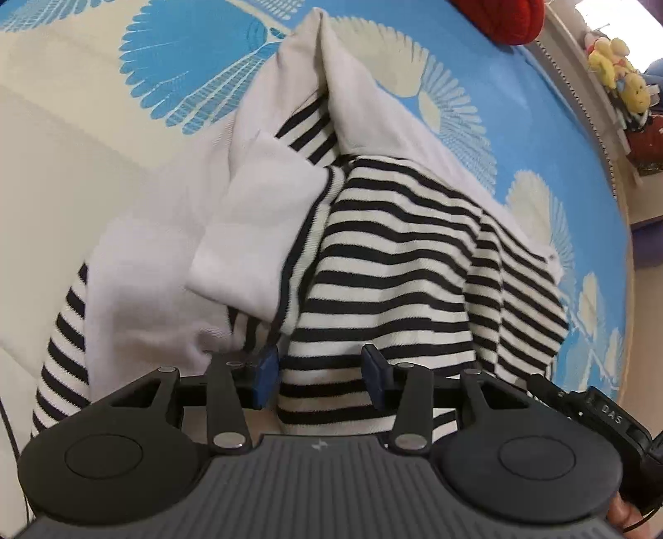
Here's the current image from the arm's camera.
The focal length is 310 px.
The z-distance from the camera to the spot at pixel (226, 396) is 7.9 cm.
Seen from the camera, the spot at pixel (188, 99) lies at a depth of 15.9 cm.
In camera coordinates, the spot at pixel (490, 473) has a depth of 4.6 cm.
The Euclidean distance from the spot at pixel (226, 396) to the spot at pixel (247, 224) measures 10.5 cm.
